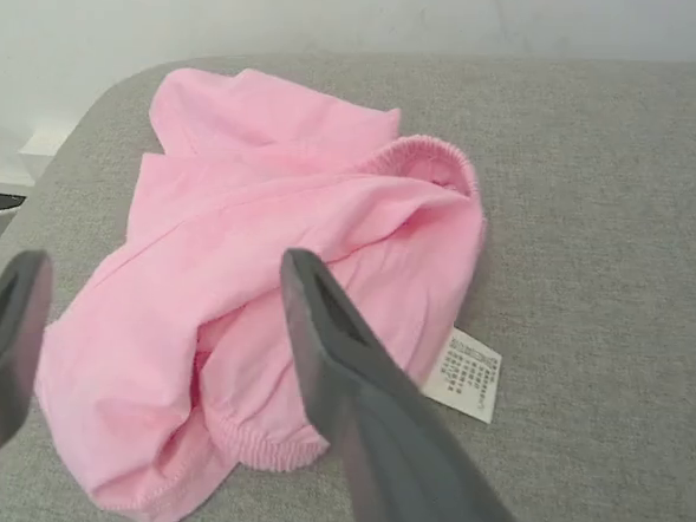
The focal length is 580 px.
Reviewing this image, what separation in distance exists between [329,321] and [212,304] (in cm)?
10.3

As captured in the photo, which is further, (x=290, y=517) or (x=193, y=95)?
(x=193, y=95)

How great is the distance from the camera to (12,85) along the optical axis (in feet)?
2.114

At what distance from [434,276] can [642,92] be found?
0.227 meters

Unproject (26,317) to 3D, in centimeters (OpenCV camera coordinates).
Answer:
(-4.7, 0.9, 7.8)

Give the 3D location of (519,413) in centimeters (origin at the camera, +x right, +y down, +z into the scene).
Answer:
(5.9, 5.5, 23.2)

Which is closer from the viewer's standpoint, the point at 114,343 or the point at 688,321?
the point at 114,343

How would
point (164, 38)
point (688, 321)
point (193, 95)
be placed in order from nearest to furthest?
1. point (688, 321)
2. point (193, 95)
3. point (164, 38)

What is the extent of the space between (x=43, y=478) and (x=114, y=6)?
0.498m

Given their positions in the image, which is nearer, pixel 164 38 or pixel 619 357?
pixel 619 357

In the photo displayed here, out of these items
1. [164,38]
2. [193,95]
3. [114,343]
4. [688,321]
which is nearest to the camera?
[114,343]

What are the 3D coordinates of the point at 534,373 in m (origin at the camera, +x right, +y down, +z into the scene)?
(0.067, 0.042, 0.242)

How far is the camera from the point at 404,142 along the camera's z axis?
25.3cm

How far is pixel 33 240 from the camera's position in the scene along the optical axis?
0.312 meters

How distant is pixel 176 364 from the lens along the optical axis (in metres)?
0.187

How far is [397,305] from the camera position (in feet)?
0.704

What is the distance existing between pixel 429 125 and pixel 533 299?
0.127 m

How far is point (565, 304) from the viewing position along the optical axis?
0.262 m

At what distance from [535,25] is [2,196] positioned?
774mm

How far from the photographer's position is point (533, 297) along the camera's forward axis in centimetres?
26.4

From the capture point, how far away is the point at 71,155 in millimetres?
374

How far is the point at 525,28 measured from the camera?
21.02 inches

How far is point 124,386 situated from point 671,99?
335 mm
